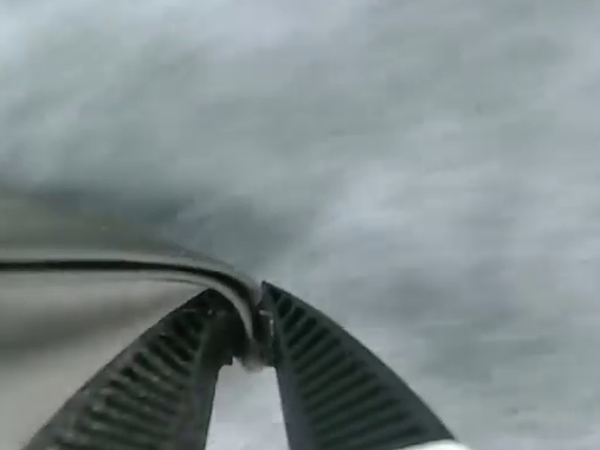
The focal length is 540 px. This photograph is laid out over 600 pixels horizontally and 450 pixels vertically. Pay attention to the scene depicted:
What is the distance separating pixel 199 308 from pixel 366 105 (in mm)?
90

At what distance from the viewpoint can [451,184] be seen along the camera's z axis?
0.178 m

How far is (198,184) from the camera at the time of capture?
18.1cm

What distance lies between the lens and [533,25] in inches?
6.69

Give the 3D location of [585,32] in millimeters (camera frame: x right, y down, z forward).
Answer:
(89, -60, 170)

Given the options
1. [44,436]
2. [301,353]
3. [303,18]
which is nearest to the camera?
[44,436]

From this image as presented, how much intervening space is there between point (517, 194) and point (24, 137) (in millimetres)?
162

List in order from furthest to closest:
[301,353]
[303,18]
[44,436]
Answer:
[303,18] > [301,353] > [44,436]

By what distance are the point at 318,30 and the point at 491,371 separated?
131mm

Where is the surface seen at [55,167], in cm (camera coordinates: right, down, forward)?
(-8.1, -1.9, 17.6)

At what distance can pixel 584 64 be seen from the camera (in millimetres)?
172

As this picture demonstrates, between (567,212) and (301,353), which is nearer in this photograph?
(301,353)

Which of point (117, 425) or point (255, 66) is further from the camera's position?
point (255, 66)

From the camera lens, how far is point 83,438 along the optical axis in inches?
3.19

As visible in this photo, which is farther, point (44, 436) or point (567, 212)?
point (567, 212)

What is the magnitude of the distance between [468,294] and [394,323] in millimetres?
27

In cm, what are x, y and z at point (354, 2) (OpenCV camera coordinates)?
(1.7, -6.9, 16.7)

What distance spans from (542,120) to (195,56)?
0.370 feet

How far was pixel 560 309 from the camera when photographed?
0.620 feet

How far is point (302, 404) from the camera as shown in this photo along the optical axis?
0.095 metres

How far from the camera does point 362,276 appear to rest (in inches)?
7.22

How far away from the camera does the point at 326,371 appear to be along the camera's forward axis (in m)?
0.102

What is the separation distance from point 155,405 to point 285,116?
111 mm
